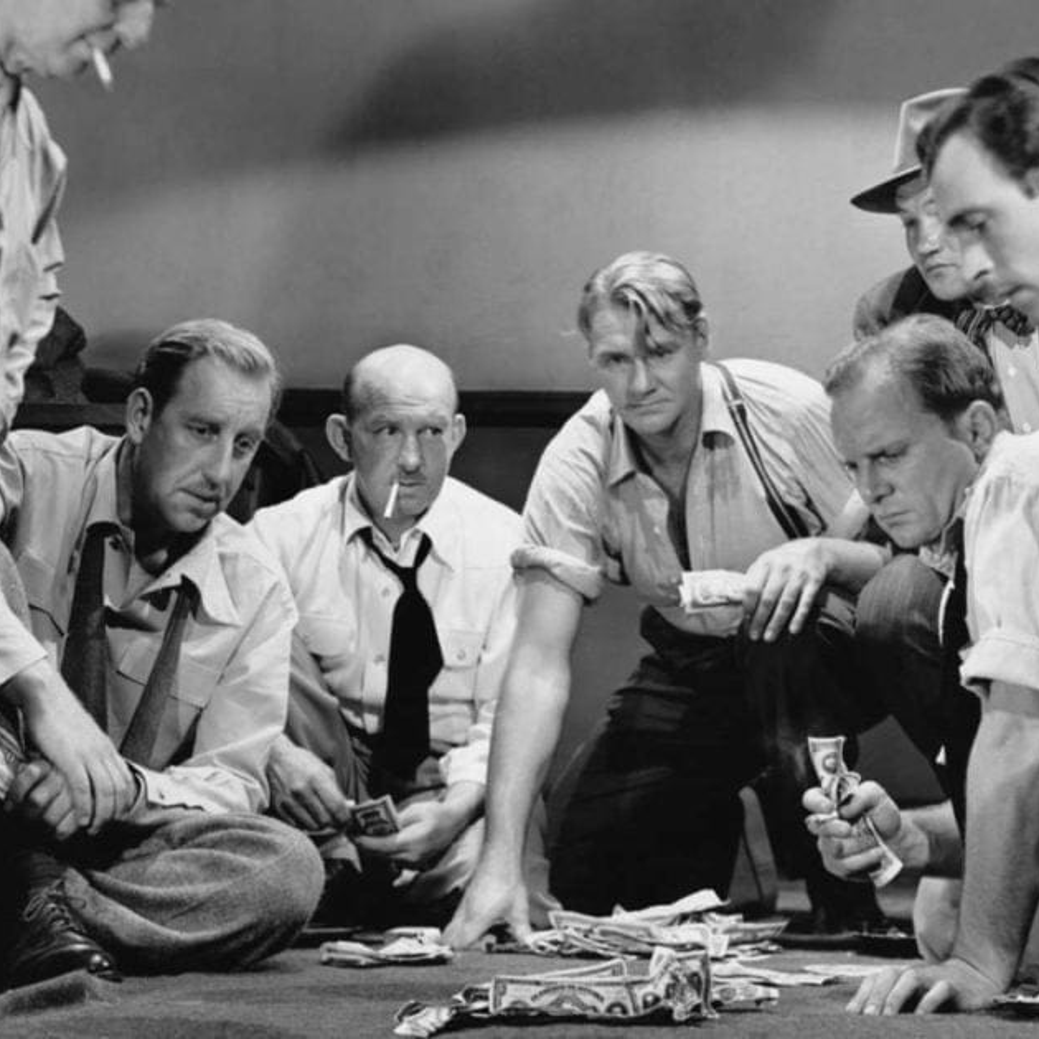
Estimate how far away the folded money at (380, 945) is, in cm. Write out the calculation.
Edge pixels: (319, 952), (449, 946)
Actual size ≈ 18.1 cm
Size in the image = √((449 - 319)² + (952 - 946)²) = 130 px
Focal length ≈ 1920 px
Depth = focal length · actual size / size in the image = 1920 · 18.1 / 130 = 267.3 cm
